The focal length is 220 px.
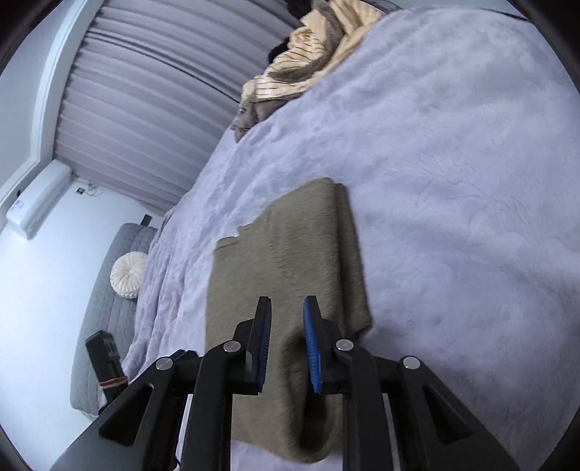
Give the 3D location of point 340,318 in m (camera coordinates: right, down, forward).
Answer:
(0.040, 0.051, 0.151)

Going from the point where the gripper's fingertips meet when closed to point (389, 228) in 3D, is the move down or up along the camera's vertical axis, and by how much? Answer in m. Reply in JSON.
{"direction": "up", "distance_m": 0.051}

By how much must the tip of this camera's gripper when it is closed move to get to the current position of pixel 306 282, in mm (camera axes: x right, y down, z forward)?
(17, -7, 54)

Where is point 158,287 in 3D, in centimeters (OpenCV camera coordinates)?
(-67.5, 21.6, 104.2)

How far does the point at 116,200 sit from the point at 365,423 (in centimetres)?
263.2

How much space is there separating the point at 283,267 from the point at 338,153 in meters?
0.152

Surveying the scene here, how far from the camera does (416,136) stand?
15.6 cm

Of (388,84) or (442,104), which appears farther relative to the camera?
(388,84)

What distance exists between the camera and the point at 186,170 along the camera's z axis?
1.843 m

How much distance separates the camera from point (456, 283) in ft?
0.336

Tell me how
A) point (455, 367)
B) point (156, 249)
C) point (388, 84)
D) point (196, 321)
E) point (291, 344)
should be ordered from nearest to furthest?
point (455, 367)
point (291, 344)
point (388, 84)
point (196, 321)
point (156, 249)

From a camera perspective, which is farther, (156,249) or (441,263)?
(156,249)

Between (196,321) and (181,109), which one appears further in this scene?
(181,109)

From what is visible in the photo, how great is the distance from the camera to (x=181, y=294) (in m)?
0.703

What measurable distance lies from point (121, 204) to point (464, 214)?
102.37 inches

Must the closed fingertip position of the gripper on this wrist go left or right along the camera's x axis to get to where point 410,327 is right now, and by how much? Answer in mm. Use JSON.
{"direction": "right", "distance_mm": 79}

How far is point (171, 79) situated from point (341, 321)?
192.7cm

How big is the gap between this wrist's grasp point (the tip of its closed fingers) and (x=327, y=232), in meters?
0.085

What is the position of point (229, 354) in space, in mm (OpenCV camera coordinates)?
(-21, 40, 75)

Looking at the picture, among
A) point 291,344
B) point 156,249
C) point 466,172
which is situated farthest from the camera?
point 156,249

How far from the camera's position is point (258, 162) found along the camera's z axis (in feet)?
1.444

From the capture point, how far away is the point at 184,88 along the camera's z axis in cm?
127.6

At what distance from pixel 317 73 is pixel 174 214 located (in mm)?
1465

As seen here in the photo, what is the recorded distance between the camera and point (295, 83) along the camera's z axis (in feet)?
1.370

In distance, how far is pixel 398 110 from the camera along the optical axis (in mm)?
179

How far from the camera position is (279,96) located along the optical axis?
0.451 meters

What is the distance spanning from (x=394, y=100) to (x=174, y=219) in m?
1.552
